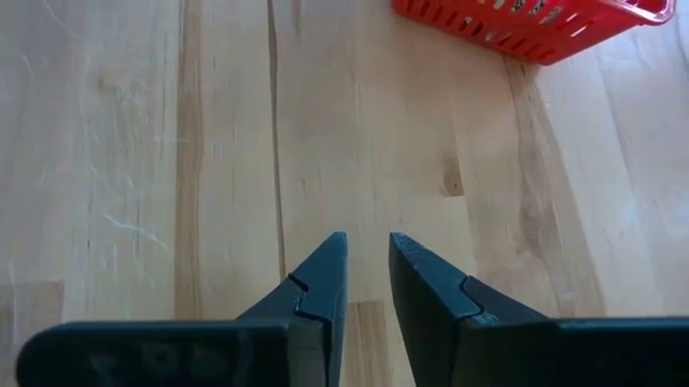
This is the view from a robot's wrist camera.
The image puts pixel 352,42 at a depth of seven inches.
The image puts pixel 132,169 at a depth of six inches.
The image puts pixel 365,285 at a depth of six inches.
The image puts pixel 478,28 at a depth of seven inches.
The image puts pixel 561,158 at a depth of seven inches.
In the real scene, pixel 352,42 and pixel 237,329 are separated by seven inches, point to point.
